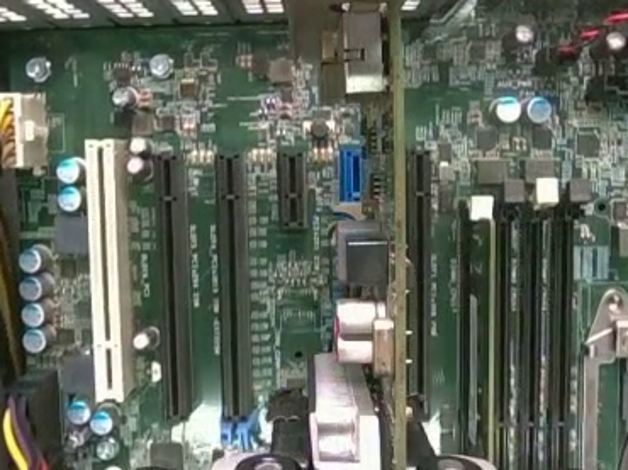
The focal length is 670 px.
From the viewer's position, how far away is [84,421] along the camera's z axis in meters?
0.229

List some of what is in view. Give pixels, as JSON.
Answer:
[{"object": "gpu", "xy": [394, 306]}]

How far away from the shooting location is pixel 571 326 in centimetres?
22.6

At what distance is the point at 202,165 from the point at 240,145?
0.014m

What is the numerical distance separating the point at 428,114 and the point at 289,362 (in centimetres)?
9.7

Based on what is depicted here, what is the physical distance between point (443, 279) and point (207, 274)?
0.080 meters

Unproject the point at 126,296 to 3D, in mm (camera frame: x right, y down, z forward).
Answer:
(-63, 20, 224)

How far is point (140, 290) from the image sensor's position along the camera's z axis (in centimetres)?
23.0

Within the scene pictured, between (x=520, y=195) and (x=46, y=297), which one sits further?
(x=46, y=297)

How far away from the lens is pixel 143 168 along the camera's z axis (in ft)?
0.716

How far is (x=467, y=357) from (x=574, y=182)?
0.068 m

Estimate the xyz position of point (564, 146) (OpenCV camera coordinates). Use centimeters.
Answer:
(8.4, -3.0, 22.4)

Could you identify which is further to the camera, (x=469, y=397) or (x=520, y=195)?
(x=469, y=397)

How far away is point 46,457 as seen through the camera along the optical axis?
217mm

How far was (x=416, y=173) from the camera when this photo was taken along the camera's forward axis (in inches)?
8.48

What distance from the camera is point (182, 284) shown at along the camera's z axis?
22.8cm

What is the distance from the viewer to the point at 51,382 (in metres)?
0.229
